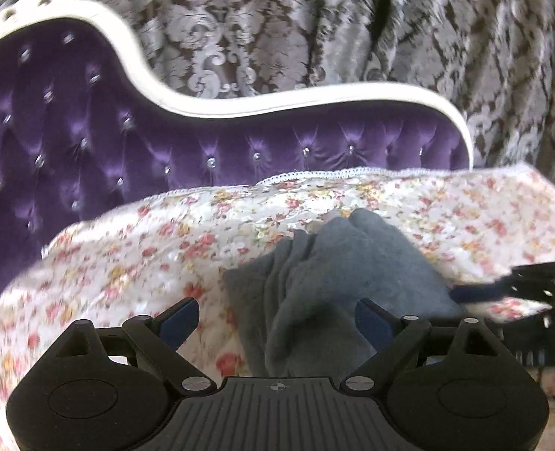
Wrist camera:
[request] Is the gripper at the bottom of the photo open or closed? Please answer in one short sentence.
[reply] The gripper appears to be open.
[request] Please tell me the depth of point (325, 201) as seen from the camera. No need to be exact.
[reply] 447 millimetres
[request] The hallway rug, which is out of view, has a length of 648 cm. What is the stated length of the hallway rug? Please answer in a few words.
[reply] 648 cm
[request] Farther one, the patterned grey-brown curtain located at (317, 38) or point (182, 236)?
[reply] the patterned grey-brown curtain located at (317, 38)
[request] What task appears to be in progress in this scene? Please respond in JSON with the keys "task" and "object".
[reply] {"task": "handling or picking up a piece of fabric on a bed", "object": "crumpled grey cloth"}
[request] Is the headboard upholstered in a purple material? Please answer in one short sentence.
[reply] Yes, the headboard is upholstered in a purple material.
